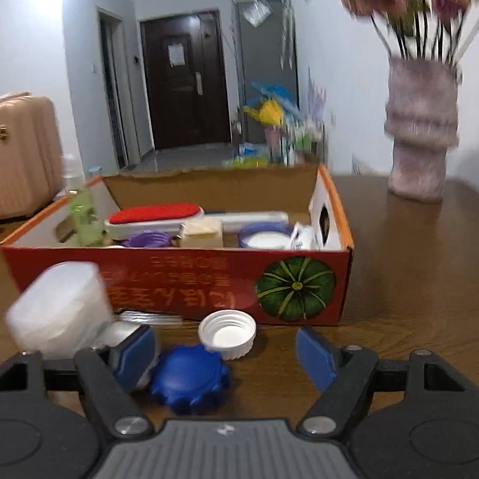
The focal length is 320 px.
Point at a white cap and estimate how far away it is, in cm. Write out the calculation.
Pixel: (227, 333)
Endpoints: (204, 318), (252, 346)
Span in pixels = sqrt((252 - 204)^2 + (346 - 318)^2) = 56 px
Physical span: about 4.2 cm
Distance = focal length * physical span / span in pixels = 320 * 4.2 / 56 = 24.0 cm
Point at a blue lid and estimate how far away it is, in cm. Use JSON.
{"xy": [190, 378], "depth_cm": 19.1}
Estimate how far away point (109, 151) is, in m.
3.23
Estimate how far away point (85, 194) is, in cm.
34.4
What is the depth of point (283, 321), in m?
0.25
